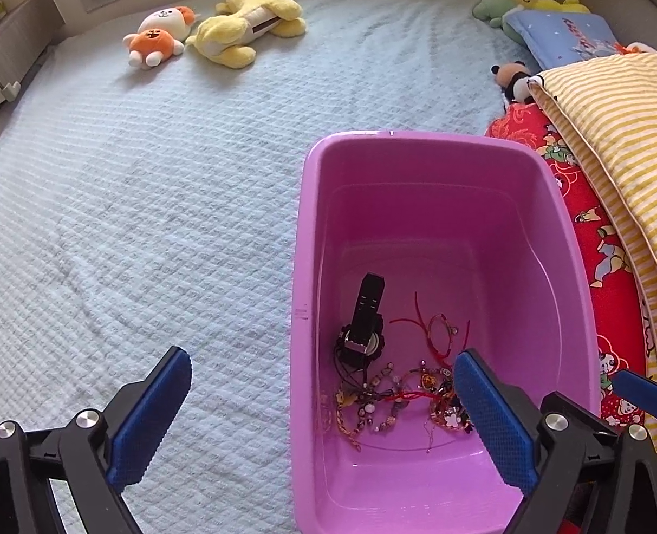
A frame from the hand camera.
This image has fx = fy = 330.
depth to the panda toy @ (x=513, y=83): 53.7 cm
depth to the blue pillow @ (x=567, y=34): 46.2 cm
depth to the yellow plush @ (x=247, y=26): 55.2 cm
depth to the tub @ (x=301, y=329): 23.2 cm
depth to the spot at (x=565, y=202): 28.1 cm
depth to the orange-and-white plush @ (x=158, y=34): 54.1 cm
